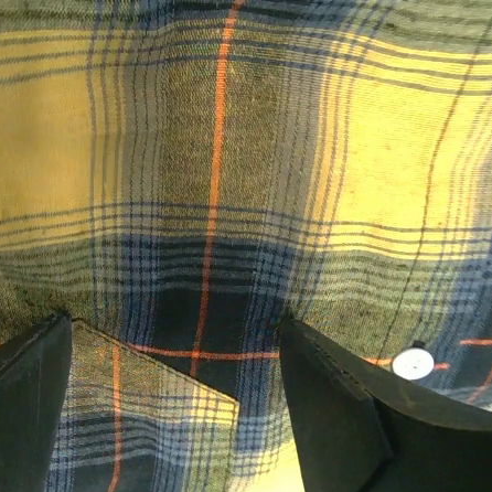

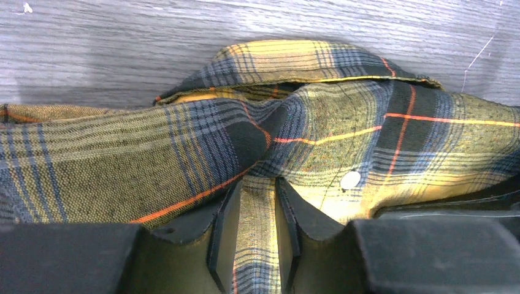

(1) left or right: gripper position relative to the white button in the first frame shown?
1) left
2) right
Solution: 1
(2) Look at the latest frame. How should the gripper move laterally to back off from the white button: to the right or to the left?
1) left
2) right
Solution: 1
